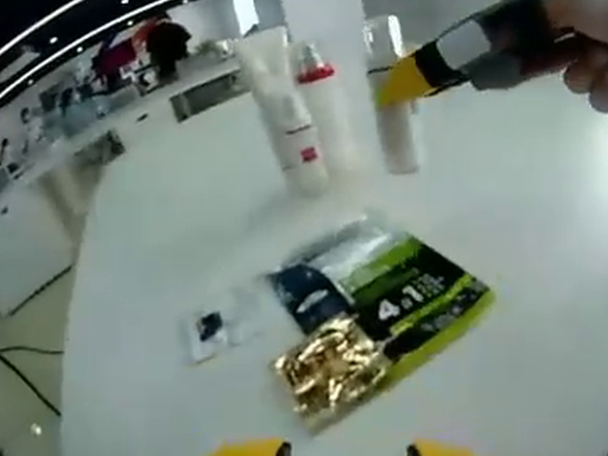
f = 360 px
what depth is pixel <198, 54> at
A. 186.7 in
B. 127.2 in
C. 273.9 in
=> B.
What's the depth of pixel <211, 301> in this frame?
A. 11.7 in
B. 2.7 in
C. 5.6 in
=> A.
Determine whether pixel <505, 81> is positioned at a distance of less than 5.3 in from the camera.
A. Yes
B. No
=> B.
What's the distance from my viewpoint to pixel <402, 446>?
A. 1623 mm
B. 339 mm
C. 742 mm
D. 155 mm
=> D.
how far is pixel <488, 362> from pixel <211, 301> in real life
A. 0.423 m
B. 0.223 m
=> B.
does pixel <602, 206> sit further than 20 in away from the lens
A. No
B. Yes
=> A.
